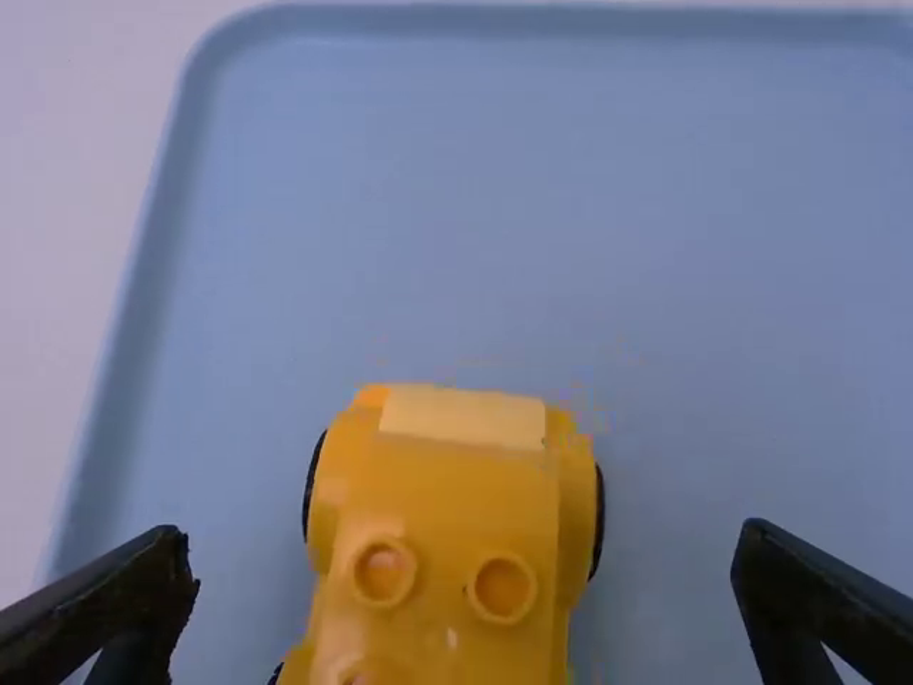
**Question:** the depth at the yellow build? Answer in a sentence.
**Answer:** It's about 8.3cm away.

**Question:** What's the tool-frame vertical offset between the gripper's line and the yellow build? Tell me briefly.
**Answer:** Around 1.6cm up, I think.

